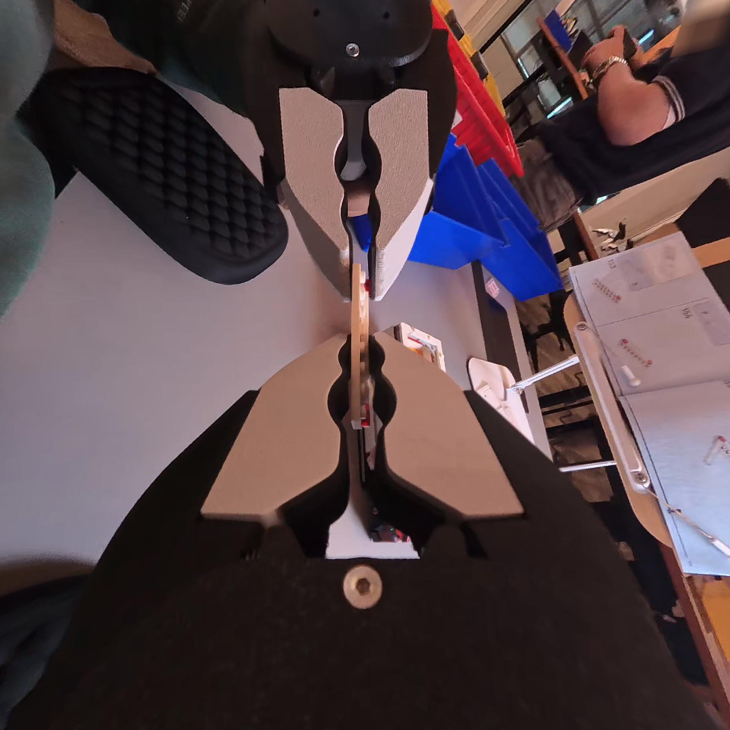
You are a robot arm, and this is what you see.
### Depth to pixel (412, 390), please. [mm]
96

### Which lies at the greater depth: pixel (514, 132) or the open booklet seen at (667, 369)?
pixel (514, 132)

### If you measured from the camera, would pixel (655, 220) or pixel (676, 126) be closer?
pixel (676, 126)

